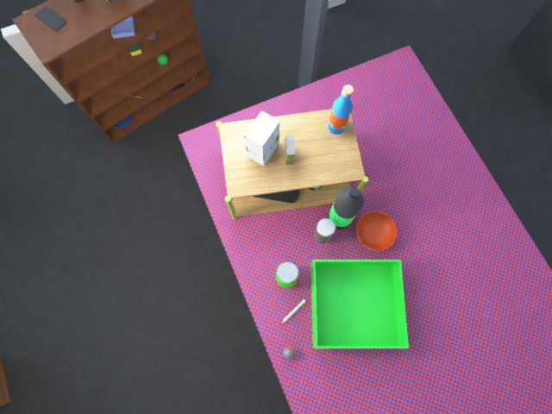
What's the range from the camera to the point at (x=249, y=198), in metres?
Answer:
1.58 m
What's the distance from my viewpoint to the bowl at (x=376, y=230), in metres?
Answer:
1.55 m
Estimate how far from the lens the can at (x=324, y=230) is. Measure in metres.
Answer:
1.43 m
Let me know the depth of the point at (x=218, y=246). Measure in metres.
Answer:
2.46 m
